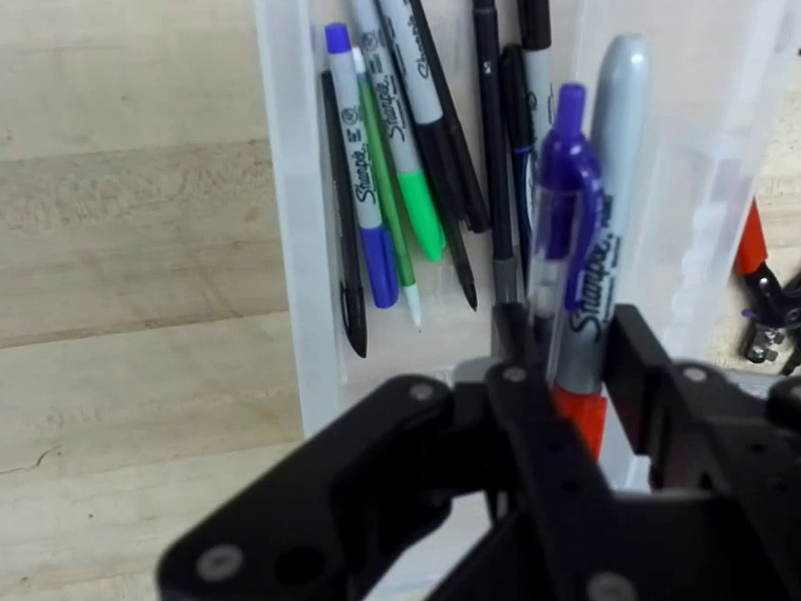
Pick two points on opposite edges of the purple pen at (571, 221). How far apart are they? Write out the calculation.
Actual size ≈ 1.4 cm
Opposite edges: (535, 218), (596, 224)
Size in pixels = √((596 − 535)² + (224 − 218)²) = 61 px
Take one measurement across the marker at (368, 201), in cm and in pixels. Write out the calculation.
Actual size ≈ 13.5 cm
Opposite edges: (333, 23), (389, 306)
Size in pixels = √((389 − 333)² + (306 − 23)²) = 288 px
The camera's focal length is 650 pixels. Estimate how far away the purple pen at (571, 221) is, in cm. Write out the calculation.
Distance = focal length × actual size / size in pixels = 650 × 1.4 / 61 = 14.9 cm
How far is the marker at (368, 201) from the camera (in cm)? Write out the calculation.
Distance = focal length × actual size / size in pixels = 650 × 13.5 / 288 = 30.5 cm
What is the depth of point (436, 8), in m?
0.27
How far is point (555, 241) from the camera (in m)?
0.15
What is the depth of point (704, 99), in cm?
32.4
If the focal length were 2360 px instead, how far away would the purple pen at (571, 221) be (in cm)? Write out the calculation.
Distance = focal length × actual size / size in pixels = 2360 × 1.4 / 61 = 54.2 cm
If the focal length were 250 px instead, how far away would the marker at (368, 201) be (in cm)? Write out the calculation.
Distance = focal length × actual size / size in pixels = 250 × 13.5 / 288 = 11.7 cm
